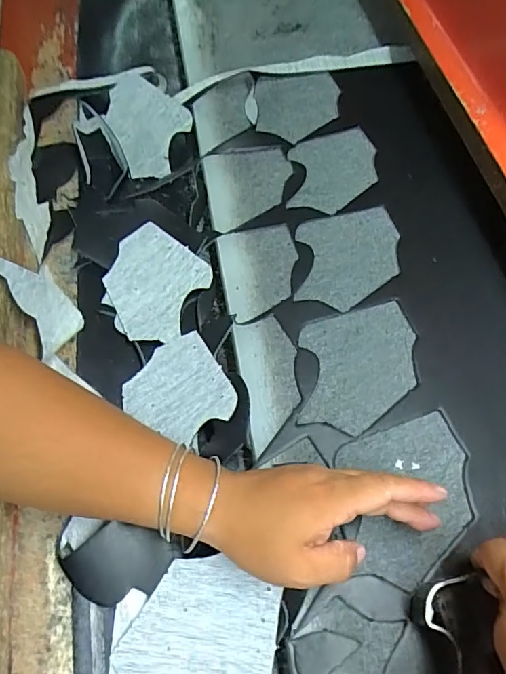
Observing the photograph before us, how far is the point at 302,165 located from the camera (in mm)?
524

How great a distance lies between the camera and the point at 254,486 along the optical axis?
1.034 feet

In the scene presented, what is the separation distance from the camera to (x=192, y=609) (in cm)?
34.1

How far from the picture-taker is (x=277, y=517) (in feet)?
0.97

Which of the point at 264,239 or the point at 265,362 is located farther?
the point at 264,239

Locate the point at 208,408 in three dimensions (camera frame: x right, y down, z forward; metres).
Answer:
(-0.037, 0.060, 0.405)

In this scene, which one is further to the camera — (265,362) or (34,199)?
(34,199)

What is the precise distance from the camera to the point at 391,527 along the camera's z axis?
1.174ft

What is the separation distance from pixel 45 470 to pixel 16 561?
109 mm

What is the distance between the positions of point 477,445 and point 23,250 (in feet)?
1.46

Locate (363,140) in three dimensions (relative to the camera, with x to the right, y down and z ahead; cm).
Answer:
(12.3, -22.0, 53.9)

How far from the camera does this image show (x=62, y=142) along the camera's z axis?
520 mm

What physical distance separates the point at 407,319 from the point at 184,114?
33.9 cm

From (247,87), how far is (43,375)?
41.5cm

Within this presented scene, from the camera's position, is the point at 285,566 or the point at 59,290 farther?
the point at 59,290

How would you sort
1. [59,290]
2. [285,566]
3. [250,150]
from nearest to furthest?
[285,566]
[59,290]
[250,150]

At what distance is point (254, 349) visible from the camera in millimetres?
423

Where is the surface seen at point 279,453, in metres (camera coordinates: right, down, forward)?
(0.021, 0.092, 0.380)

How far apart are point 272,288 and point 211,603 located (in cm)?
26.4

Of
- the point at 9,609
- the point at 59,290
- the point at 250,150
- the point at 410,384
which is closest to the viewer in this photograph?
the point at 9,609

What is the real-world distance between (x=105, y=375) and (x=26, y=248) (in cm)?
15.4

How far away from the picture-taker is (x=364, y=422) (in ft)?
1.30

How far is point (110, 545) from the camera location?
1.156 feet
